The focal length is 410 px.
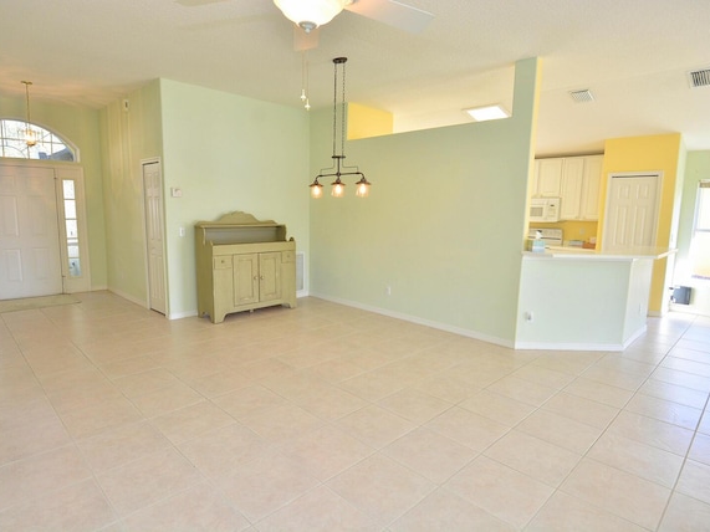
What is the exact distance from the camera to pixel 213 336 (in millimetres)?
4586

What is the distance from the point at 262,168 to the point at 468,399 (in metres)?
4.23

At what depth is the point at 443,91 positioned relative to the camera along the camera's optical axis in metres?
5.09

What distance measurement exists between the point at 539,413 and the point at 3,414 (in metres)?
3.74

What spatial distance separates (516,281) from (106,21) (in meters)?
4.36

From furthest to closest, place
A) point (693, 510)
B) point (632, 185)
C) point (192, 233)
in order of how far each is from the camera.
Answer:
point (632, 185) > point (192, 233) > point (693, 510)

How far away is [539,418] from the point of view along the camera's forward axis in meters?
2.94

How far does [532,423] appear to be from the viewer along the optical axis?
9.40 ft

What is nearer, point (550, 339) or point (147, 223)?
point (550, 339)

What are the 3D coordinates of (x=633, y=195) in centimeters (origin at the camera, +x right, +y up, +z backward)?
(411, 104, -627)

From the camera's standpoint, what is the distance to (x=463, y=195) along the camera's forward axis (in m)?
4.70

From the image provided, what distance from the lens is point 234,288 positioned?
17.2 feet

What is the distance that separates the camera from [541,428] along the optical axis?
9.20 ft

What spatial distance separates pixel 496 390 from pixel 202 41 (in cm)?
388

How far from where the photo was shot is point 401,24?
247 centimetres

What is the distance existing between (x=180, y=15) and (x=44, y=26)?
4.01 ft

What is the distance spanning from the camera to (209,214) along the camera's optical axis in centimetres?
540

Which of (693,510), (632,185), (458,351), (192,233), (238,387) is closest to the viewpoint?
(693,510)

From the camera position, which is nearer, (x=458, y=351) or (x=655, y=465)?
(x=655, y=465)

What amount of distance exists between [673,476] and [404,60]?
3.81m

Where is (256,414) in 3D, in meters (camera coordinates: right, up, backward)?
(-0.69, -1.04, -2.87)

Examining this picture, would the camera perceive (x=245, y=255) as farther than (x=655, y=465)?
Yes

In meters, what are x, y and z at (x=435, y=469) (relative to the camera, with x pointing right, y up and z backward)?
(0.45, -1.14, -2.33)
